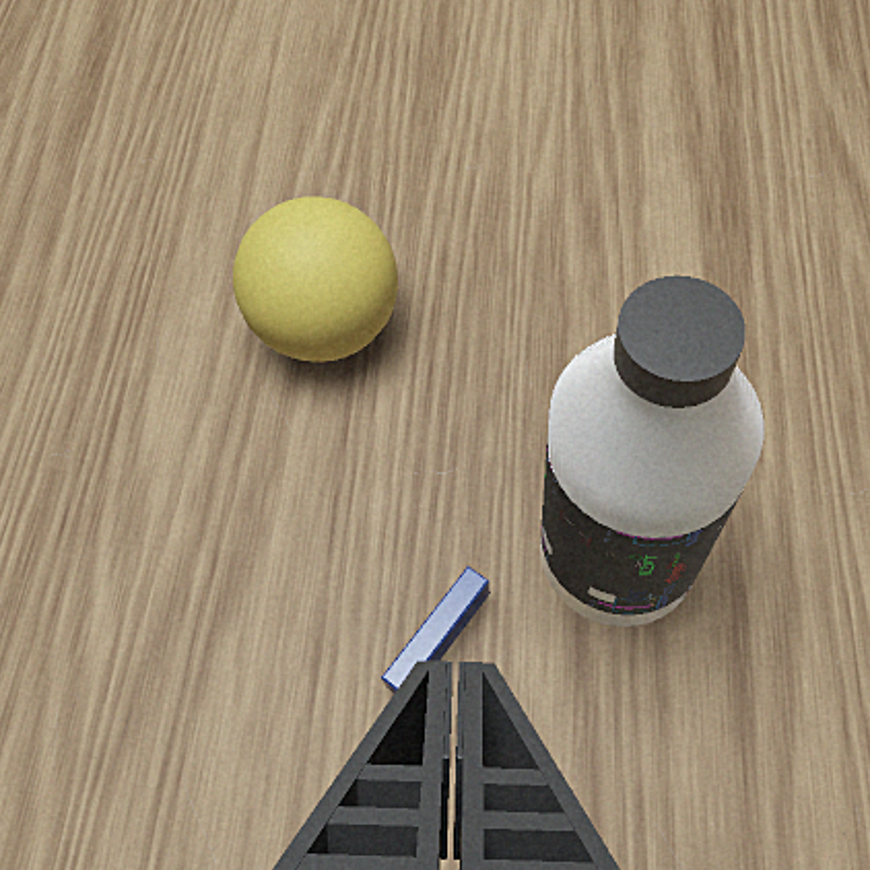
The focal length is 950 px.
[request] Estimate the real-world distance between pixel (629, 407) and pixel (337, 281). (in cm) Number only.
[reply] 15.5
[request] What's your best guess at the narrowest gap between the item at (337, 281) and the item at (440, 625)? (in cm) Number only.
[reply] 9.9
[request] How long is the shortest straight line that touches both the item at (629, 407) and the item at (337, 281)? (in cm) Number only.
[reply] 9.5
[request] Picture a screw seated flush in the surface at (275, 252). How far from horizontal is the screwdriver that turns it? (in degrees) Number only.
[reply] 67
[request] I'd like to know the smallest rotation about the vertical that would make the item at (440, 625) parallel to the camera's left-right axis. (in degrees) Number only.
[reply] 52
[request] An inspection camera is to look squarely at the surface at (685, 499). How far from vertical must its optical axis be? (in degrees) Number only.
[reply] 61
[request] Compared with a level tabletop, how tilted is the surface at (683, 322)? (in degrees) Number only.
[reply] 0
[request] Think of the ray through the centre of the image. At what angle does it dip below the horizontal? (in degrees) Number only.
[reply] 63
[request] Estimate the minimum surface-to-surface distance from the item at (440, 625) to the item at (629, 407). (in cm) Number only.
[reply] 2.2
